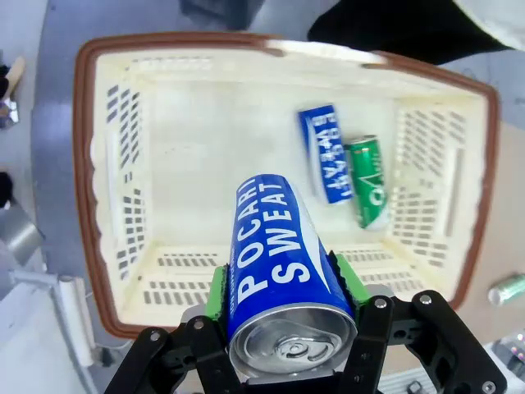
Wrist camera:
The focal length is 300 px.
Which way would a fan aimed from the green can @ [369, 181] at the blue can @ [276, 238] push the air, right or left as seen by the camera?
left
If the left and right halves of the photo were swapped, would the green can @ [369, 181] end up in the left half?
yes
With equal real widths, which would appear wider in the image: the green can @ [369, 181] or the blue can @ [276, 238]?
the blue can
